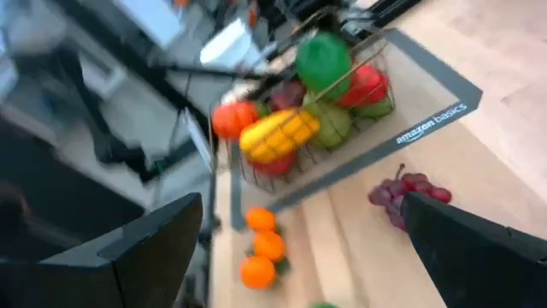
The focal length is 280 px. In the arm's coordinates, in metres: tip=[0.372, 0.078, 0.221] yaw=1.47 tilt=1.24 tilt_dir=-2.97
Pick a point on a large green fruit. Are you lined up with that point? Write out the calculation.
Large green fruit: pixel (333, 116)
Spot straight below the gripper: below the picture
Offset right in the picture: about -0.034 m
Offset up in the picture: about 0.254 m
Picture right, in the arm's axes = (cos(yaw), sin(yaw)) = (cos(1.47), sin(1.47)) = (0.101, 0.995)
Picture up, in the arm's axes = (-sin(yaw), cos(yaw)) = (-0.995, 0.101)
Move = offset right * picture right + offset up * picture up = -0.034 * (0.101, 0.995) + 0.254 * (-0.995, 0.101) = (-0.256, -0.008) m
Target = tip + move = (0.372, 0.078) + (-0.256, -0.008) = (0.116, 0.070) m
Length of the move = sqrt((-0.256)^2 + (-0.008)^2) = 0.256 m
Lined up (within 0.02 m)? 0.256 >= 0.02, so no
